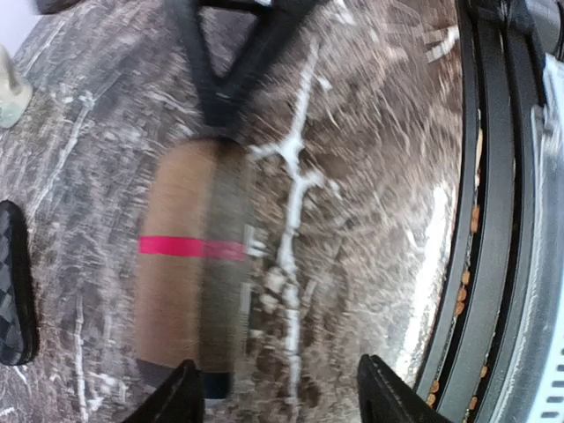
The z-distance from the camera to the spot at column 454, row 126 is 0.18 m.
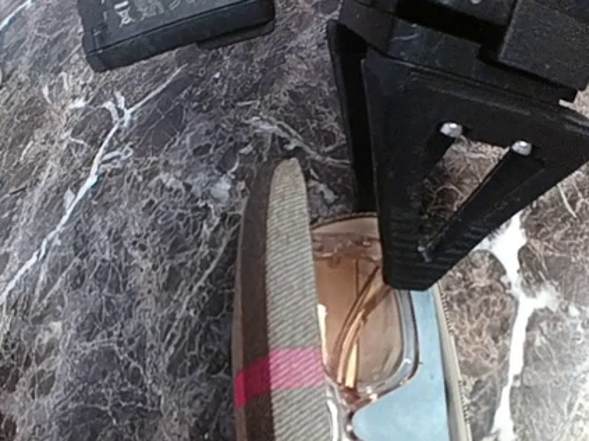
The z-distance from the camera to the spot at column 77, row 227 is 0.24 m.
